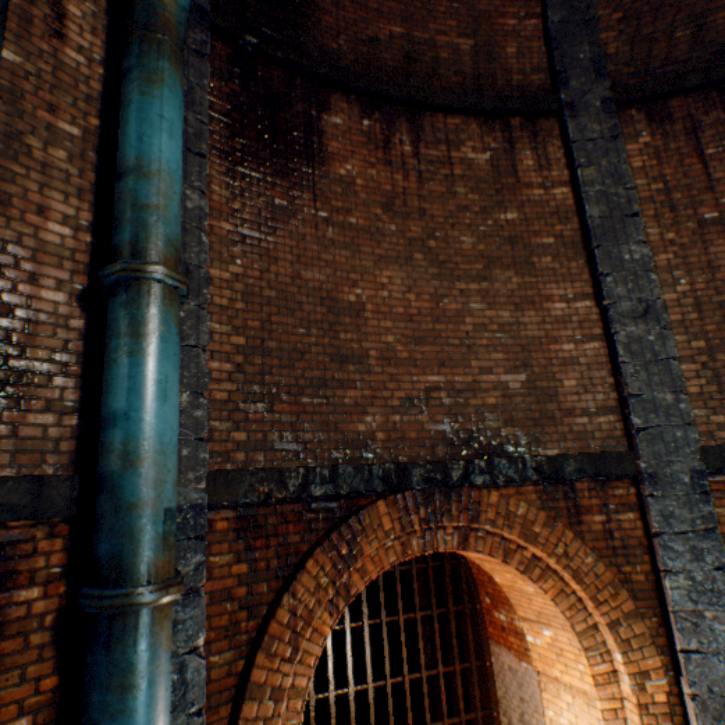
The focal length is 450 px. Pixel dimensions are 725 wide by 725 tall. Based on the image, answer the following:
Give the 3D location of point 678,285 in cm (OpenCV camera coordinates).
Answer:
(395, -95, 594)

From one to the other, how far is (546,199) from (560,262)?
3.05ft

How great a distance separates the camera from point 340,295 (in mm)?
4996

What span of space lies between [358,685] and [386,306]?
565 cm

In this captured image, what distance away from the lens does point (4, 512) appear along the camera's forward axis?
8.39 ft

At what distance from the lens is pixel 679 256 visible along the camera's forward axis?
602 cm

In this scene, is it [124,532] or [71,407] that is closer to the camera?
[124,532]

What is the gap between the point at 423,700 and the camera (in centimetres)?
678

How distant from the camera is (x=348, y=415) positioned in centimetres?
465

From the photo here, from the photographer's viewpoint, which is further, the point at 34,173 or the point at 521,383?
the point at 521,383

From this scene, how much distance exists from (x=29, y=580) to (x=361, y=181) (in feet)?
16.7

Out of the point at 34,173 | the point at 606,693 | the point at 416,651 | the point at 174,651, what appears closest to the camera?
the point at 174,651

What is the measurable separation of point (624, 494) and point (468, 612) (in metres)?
3.59

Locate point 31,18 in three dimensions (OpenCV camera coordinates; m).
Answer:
(-2.67, -2.75, 3.48)

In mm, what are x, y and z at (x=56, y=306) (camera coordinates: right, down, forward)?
(-2269, -407, 3151)

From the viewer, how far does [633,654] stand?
186 inches

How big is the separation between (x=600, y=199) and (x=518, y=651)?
21.4 ft

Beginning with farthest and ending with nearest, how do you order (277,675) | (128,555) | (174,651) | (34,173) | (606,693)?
(606,693)
(277,675)
(34,173)
(174,651)
(128,555)

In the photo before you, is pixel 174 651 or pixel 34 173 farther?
pixel 34 173

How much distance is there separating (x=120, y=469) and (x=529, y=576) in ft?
14.3

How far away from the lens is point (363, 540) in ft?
13.9

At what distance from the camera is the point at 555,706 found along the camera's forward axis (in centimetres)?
521

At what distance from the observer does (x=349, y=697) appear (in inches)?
251
